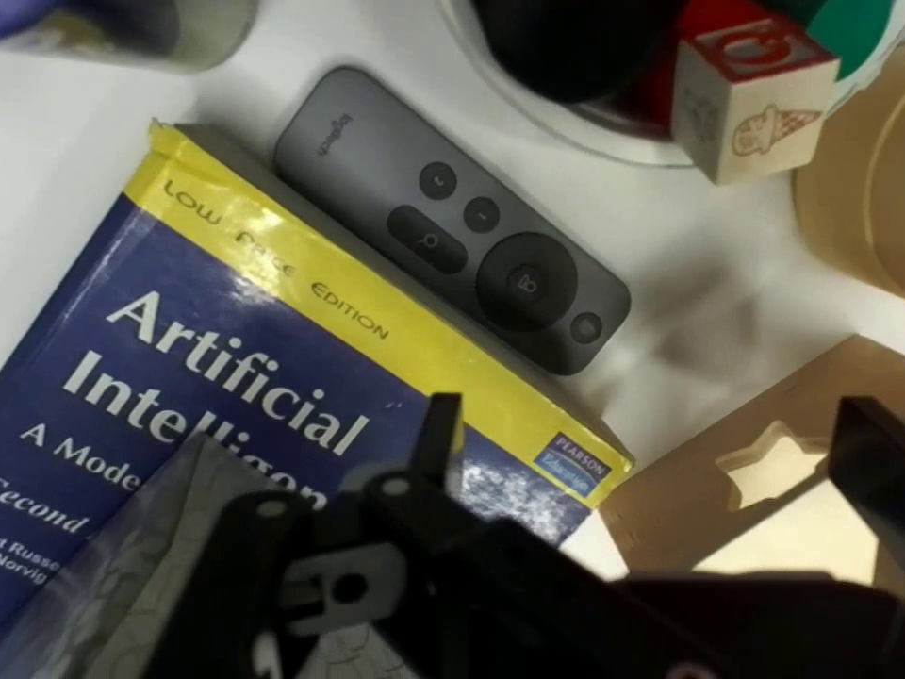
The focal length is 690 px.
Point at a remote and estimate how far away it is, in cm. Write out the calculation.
Location: (455, 225)
Edges: (300, 107), (609, 340)
Span in pixels = sqrt((609 - 300)^2 + (340 - 107)^2) = 387 px
Physical span ≈ 14.0 cm
Distance from the camera = focal length * physical span / span in pixels = 690 * 14.0 / 387 = 25.0 cm
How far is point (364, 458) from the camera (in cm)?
23.4
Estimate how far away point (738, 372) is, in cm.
29.8
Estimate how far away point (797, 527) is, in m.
0.171
